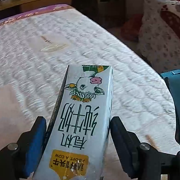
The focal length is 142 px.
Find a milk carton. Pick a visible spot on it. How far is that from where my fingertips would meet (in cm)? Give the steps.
Where the fingertips would meet: pixel (76, 120), depth ≈ 13.1 cm
Milk carton: pixel (79, 133), depth ≈ 9.8 cm
Ahead = object depth - fingertip depth = 9.8 - 13.1 = -3.3 cm
Right of the fingertips ≈ 0.2 cm
Down from the fingertips ≈ 0.1 cm
Straight-line distance = √(ahead² + right² + down²) = √((-3.3)² + 0.2² + 0.1²) = 3.3 cm
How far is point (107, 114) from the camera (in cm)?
10.7
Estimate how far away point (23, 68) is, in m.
0.31
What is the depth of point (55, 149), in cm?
9.1
